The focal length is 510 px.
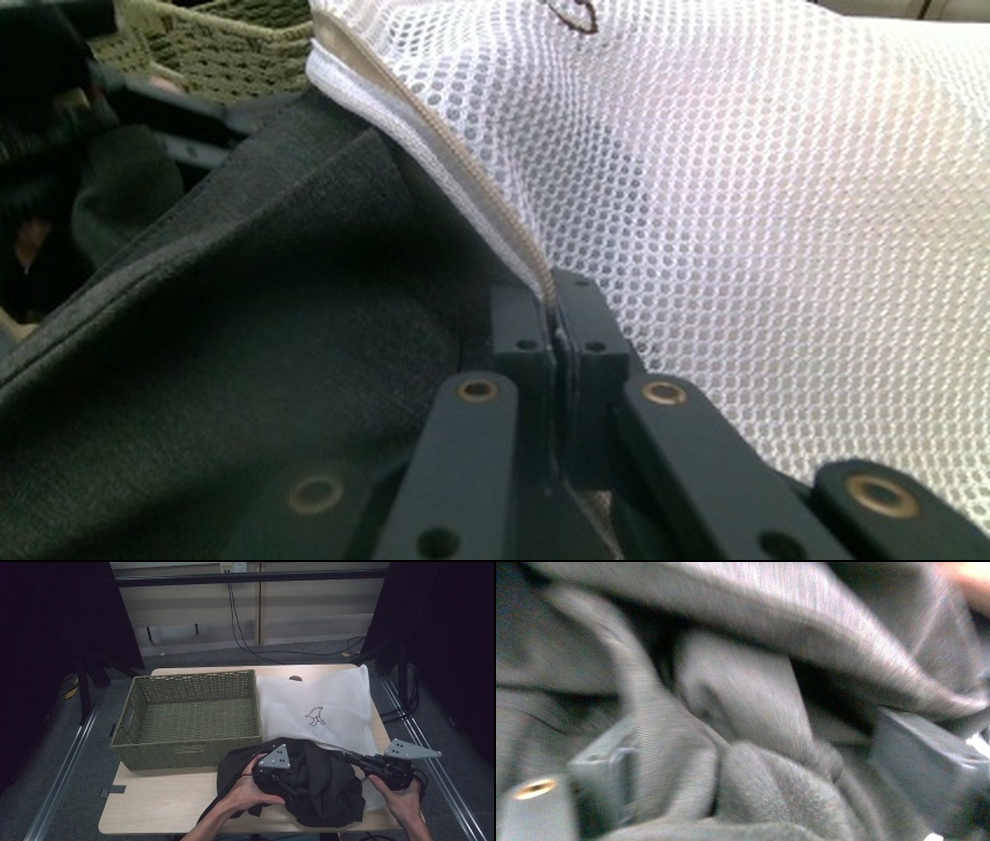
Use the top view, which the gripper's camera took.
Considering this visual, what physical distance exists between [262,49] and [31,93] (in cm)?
10.6

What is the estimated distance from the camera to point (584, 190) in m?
0.135

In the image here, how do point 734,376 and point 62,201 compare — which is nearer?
point 734,376

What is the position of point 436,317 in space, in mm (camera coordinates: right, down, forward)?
(-12, 7, 102)

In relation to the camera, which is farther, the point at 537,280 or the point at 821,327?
the point at 821,327

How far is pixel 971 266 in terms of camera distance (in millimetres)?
141

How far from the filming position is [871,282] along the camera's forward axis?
0.143m

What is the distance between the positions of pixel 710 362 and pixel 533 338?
0.206ft

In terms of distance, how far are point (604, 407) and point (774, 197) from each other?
11.0 centimetres

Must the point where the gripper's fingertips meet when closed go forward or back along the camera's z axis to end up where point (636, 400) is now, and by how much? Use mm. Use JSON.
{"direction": "back", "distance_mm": 45}

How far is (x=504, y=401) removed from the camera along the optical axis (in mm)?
66

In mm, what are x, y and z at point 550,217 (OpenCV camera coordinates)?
(14, -15, 125)

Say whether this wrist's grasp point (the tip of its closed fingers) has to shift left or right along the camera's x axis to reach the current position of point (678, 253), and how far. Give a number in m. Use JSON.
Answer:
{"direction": "right", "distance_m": 0.040}

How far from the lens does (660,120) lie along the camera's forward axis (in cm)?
15.7

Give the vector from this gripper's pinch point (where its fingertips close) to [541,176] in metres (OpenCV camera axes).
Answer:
(0.003, -0.032, 0.012)

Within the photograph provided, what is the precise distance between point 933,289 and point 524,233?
0.407ft

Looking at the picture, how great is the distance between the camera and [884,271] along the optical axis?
144mm

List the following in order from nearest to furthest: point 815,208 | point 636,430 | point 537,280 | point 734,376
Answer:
1. point 636,430
2. point 537,280
3. point 734,376
4. point 815,208

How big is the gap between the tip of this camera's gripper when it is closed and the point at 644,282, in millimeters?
32

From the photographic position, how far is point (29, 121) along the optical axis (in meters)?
0.158

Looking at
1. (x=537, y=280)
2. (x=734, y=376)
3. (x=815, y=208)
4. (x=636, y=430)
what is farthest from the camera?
(x=815, y=208)

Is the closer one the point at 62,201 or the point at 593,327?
the point at 593,327

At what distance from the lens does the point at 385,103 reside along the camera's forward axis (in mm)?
97

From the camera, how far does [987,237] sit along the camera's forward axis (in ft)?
0.474

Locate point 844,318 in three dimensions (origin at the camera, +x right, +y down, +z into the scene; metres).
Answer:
(0.095, 0.011, 0.136)

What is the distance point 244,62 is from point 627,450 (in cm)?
27.5

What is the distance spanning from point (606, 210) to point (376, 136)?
0.216 feet
